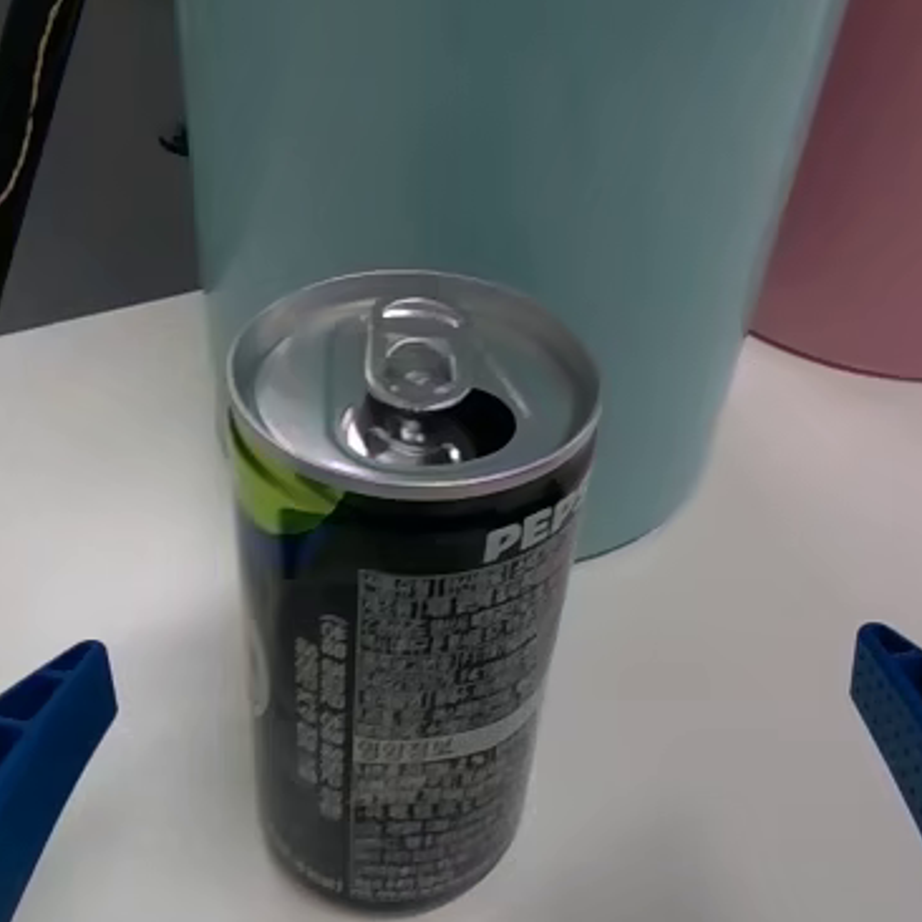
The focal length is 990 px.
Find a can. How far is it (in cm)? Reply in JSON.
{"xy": [409, 497], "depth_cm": 11.9}
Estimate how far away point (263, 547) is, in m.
0.133
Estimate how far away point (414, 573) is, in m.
0.125
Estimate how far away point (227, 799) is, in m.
0.193
